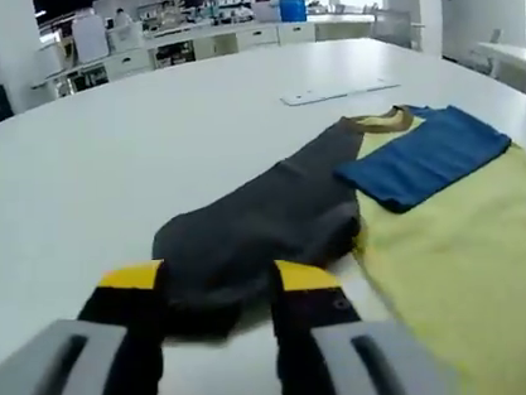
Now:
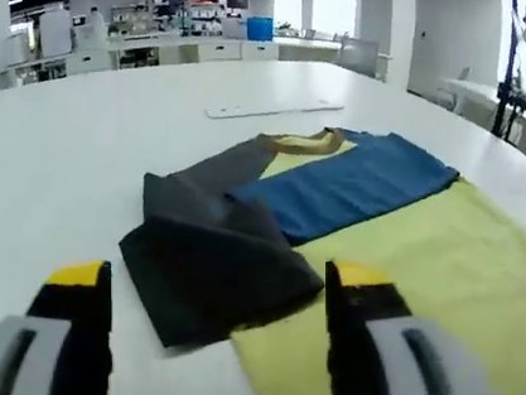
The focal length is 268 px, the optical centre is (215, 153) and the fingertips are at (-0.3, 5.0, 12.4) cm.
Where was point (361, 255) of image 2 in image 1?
[451, 215]
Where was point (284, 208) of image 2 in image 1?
[386, 181]
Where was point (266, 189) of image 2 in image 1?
[367, 166]
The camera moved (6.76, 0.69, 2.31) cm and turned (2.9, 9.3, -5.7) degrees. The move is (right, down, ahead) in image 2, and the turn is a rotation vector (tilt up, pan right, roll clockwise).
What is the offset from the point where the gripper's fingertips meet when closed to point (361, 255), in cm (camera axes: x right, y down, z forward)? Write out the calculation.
In image 1: (451, 215)
Lens distortion: too large to triangulate
Estimated depth ≈ 17.6 cm
Right of the camera ≈ 11.4 cm
Down from the camera ≈ 8.0 cm
From the fingertips = (right, down, depth) - fingertips = (11.4, 8.0, 17.6) - (-0.3, 5.0, 12.4) = (11.7, 3.0, 5.2) cm
If I closed now, would that point be between the fingertips? no
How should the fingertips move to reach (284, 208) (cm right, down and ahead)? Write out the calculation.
In image 1: (386, 181)
Lens distortion: too large to triangulate
Estimated depth ≈ 22.3 cm
Right of the camera ≈ 6.0 cm
Down from the camera ≈ 4.8 cm
From the fingertips = (right, down, depth) - fingertips = (6.0, 4.8, 22.3) - (-0.3, 5.0, 12.4) = (6.3, -0.2, 9.9) cm
If I closed now, would that point be between the fingertips? no
